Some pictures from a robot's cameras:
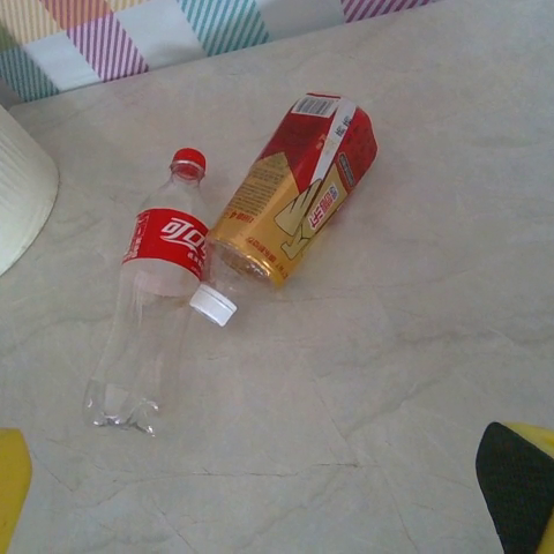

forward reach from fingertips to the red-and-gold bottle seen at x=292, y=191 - 0.232 m
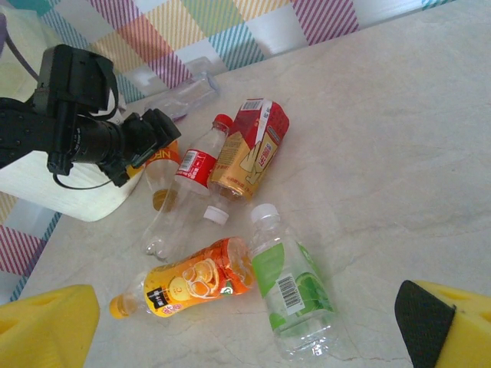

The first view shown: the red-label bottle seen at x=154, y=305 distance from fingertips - 0.242 m
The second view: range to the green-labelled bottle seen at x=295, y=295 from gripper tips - 0.192 m
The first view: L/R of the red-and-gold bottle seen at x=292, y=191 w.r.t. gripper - right
